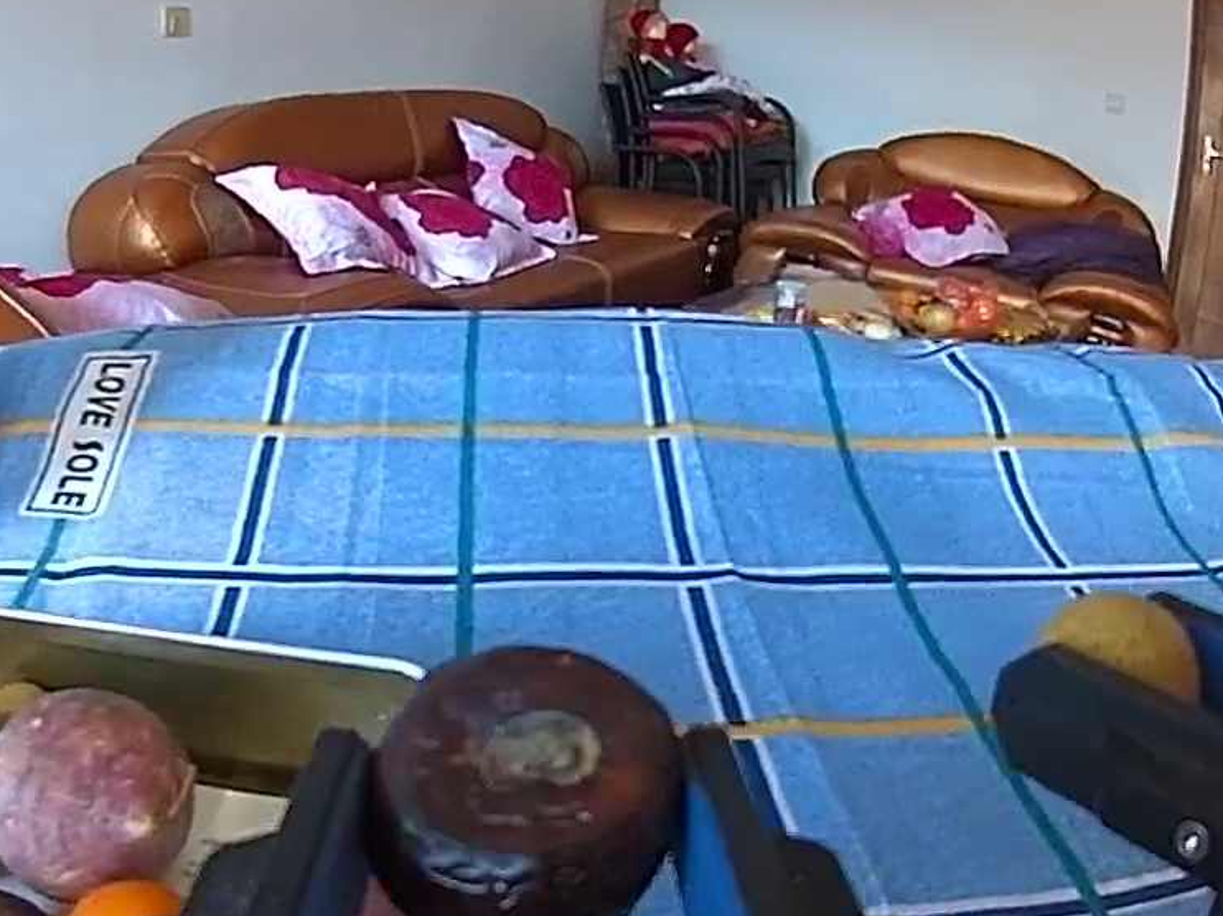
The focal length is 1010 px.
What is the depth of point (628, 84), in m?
3.873
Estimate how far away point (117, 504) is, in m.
0.360
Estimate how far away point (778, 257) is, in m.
3.301
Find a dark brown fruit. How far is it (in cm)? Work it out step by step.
Location: (526, 778)
Edges: (376, 778), (676, 822)
Apparent span = sqrt((676 - 376)^2 + (822 - 778)^2) = 303 px
Physical span ≈ 3.4 cm
Depth = focal length * physical span / apparent span = 1010 * 3.4 / 303 = 11.3 cm
